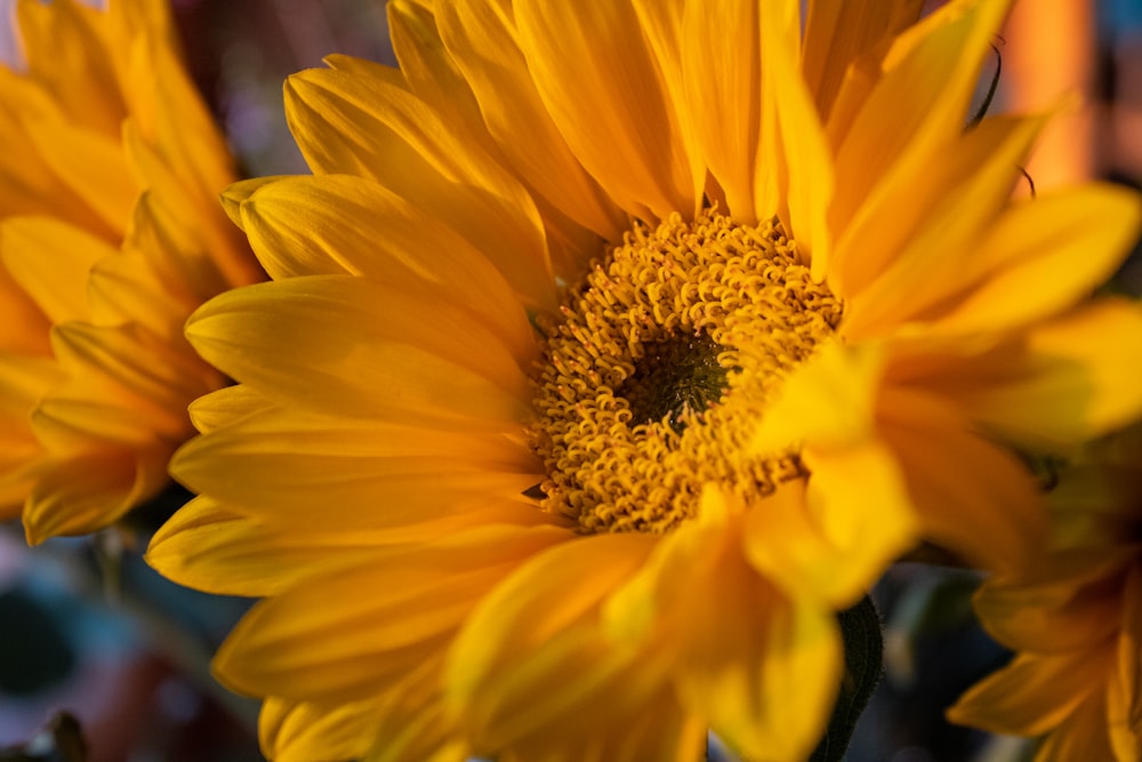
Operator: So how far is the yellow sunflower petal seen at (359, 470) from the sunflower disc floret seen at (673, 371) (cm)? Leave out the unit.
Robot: 5.6
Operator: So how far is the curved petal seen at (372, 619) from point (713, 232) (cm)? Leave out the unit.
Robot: 7.9
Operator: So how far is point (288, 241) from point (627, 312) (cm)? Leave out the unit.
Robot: 5.6
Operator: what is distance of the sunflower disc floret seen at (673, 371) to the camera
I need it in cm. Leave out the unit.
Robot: 23.2
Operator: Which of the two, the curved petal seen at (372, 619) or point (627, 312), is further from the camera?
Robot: point (627, 312)
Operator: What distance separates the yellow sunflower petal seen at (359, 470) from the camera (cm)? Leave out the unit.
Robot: 19.7
